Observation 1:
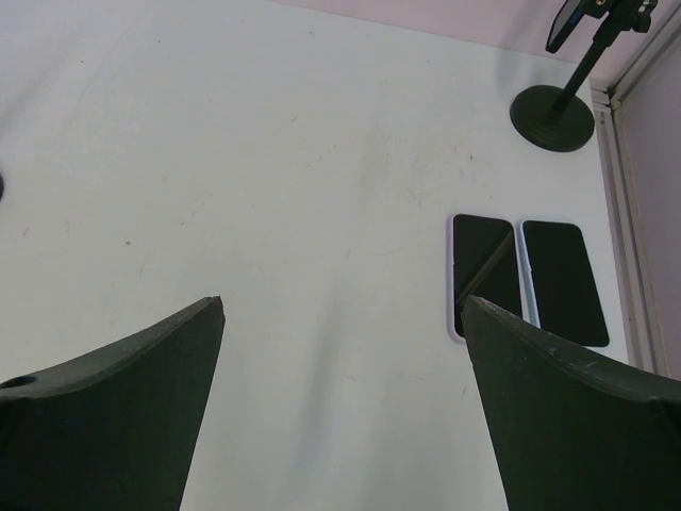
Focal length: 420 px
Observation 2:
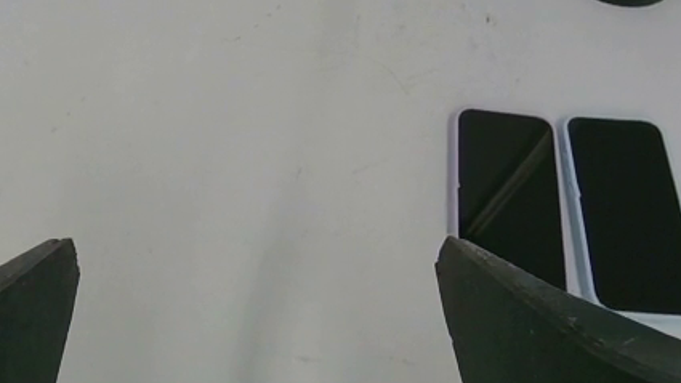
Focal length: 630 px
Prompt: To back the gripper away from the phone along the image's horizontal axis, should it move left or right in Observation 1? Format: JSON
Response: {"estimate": "left"}

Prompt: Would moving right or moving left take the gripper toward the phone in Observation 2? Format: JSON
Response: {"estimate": "right"}

